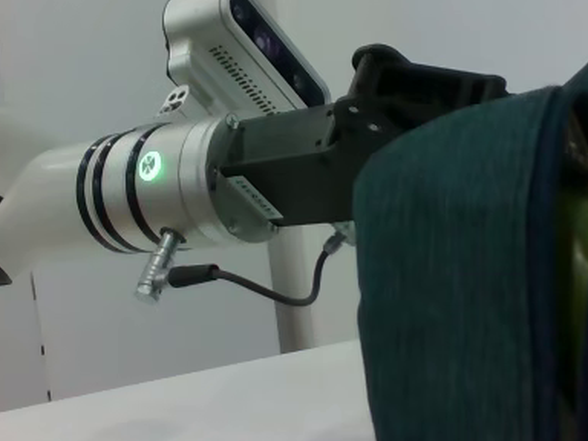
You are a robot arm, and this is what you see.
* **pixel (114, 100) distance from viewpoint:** 1.45 m
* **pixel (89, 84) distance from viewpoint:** 1.45 m
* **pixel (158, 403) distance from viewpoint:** 0.71 m
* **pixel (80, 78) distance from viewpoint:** 1.45 m
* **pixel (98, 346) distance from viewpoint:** 1.51 m
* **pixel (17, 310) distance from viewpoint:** 1.50 m
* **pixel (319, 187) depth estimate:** 0.39 m
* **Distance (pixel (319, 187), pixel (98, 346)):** 1.19 m
